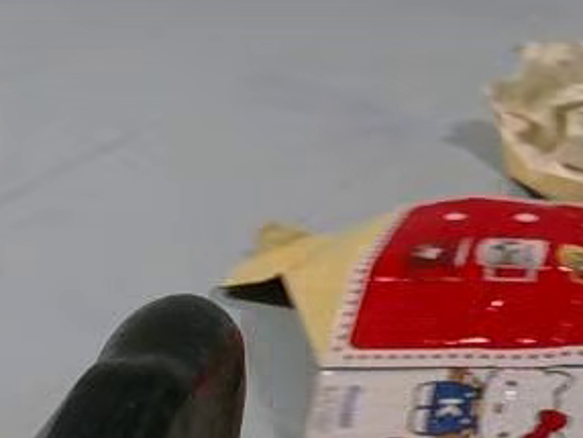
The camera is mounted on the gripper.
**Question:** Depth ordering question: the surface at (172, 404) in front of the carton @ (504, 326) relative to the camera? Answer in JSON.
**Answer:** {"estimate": true}

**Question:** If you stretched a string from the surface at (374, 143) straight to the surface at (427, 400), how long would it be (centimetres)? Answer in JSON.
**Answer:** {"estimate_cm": 21.0}

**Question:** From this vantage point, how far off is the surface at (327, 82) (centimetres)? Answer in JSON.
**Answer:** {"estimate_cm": 46.8}

